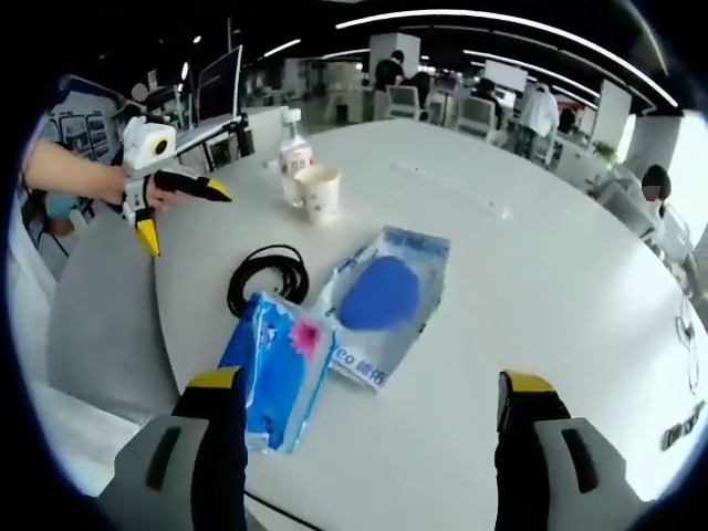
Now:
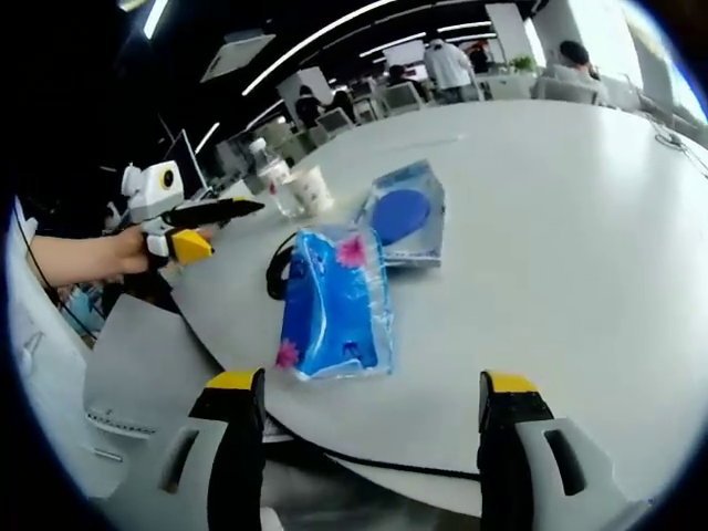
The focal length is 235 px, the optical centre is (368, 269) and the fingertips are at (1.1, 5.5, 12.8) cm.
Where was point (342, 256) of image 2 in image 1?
[296, 334]
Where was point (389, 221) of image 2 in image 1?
[369, 298]
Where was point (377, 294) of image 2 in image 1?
[308, 392]
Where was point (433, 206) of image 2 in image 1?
[418, 312]
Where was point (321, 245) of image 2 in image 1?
[279, 317]
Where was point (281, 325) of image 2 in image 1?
[222, 354]
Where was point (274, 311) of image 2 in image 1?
[225, 330]
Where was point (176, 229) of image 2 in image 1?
[145, 212]
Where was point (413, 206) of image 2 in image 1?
[401, 295]
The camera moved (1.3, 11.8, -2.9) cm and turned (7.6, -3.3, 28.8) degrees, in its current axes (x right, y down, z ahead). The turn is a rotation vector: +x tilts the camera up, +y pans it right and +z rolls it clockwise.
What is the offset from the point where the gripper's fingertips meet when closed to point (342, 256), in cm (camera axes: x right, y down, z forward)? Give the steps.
Match in image 1: (296, 334)
Lens distortion: small
Corrected for the turn = (296, 334) rotated by (-7.6, 3.3, -28.8) degrees = (356, 392)
Disparity in y = 392 - 256 = 136 px
Pixels from centre = 392 - 269 = 123 px
Depth = (focal length × move down - pixels from centre × move ahead) / disparity = (235 × 11.8 - 123 × (-2.9)) / 136 = (2773 - (-356.7)) / 136 = 3129.7 / 136 = 23.0 cm
Right of the camera = (x - centre x) × depth / focal length = (342 - 368) × 23.0 / 235 = -2.5 cm
Down from the camera = (y - centre y) × depth / focal length = (256 - 269) × 23.0 / 235 = -1.3 cm
From the fingertips = (right, down, depth) - fingertips = (-2.5, -1.3, 23.0) - (1.1, 5.5, 12.8) = (-3.6, -6.8, 10.2) cm
Between the fingers? no
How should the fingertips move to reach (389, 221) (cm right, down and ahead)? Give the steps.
Match in image 1: (369, 298)
Lens distortion: small
Corrected for the turn = (369, 298) rotated by (-7.6, 3.3, -28.8) degrees = (404, 322)
Disparity in y = 322 - 221 = 101 px
Pixels from centre = 322 - 269 = 53 px
Depth = (focal length × move down - pixels from centre × move ahead) / disparity = (235 × 11.8 - 53 × (-2.9)) / 101 = (2773 - (-153.7)) / 101 = 2926.7 / 101 = 29.0 cm
Right of the camera ≈ 2.7 cm
Down from the camera ≈ -6.0 cm
From the fingertips = (right, down, depth) - fingertips = (2.7, -6.0, 29.0) - (1.1, 5.5, 12.8) = (1.6, -11.5, 16.2) cm
Between the fingers? no
